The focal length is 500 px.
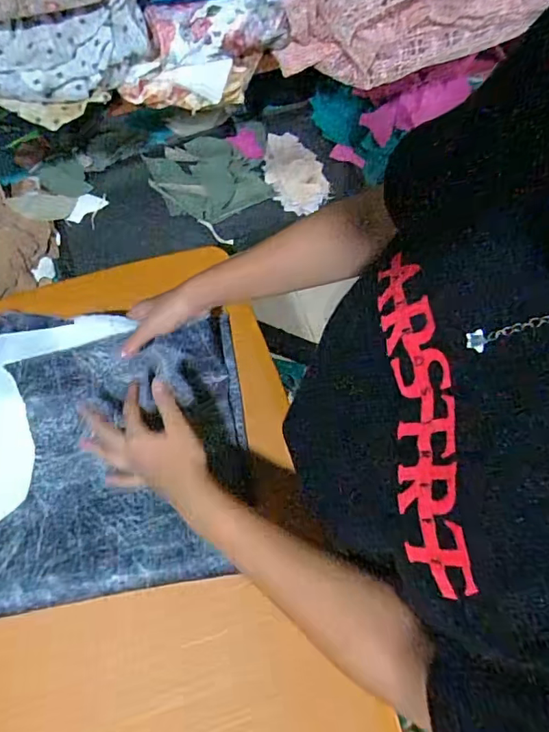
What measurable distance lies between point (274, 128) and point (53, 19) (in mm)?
462

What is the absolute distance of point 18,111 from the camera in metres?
0.490

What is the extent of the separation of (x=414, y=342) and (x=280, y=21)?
0.451 meters

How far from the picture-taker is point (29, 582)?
0.528 metres

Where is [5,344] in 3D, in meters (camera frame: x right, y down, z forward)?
(-0.346, -0.029, 0.613)

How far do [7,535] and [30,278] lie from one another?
1.301 ft

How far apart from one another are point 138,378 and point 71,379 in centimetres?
8.4

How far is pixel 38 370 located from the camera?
0.596m

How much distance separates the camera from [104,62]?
1.505 ft

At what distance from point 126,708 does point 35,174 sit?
0.747 meters

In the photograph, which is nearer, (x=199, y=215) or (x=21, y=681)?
(x=21, y=681)

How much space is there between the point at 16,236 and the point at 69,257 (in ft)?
0.285

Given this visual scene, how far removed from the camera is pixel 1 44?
0.428 meters

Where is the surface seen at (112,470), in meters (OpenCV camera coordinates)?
(-0.166, 0.104, 0.514)

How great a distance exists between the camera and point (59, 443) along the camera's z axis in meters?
0.584

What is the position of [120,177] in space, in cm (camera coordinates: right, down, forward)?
(-26.2, -32.1, 79.2)

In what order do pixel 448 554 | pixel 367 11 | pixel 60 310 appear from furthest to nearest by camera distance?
pixel 60 310, pixel 367 11, pixel 448 554

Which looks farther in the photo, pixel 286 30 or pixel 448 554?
pixel 286 30

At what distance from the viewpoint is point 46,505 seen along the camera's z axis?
56.4 cm

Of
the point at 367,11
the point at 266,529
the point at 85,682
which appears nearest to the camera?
the point at 266,529

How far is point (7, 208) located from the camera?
2.385ft

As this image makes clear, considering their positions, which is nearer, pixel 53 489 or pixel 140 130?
pixel 53 489

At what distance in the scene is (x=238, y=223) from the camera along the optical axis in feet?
2.588
